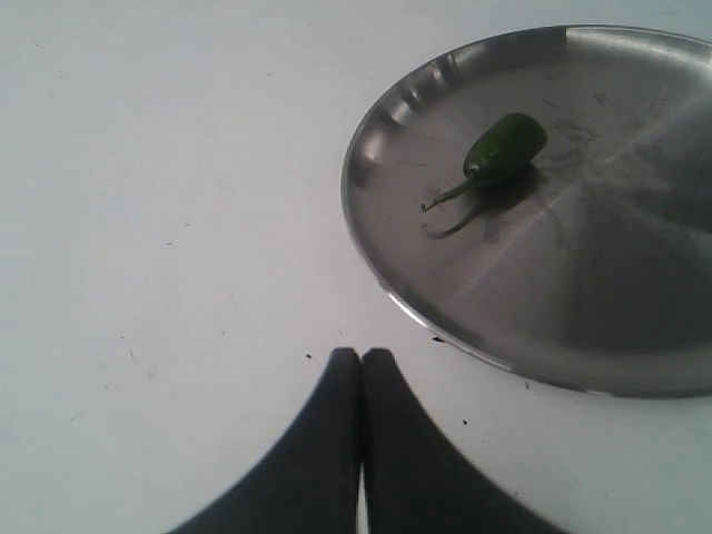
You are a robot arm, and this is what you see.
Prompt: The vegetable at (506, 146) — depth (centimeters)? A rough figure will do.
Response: I'd say 29 centimeters.

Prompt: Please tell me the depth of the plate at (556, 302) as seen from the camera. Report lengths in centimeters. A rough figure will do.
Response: The depth is 25 centimeters.

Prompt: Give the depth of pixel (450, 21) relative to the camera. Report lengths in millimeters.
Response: The depth is 418 millimeters.

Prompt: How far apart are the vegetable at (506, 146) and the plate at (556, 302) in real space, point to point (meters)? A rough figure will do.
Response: I'd say 0.09 meters.

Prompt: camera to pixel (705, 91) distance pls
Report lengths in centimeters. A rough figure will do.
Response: Somewhere near 32 centimeters.

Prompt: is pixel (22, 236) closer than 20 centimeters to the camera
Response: no

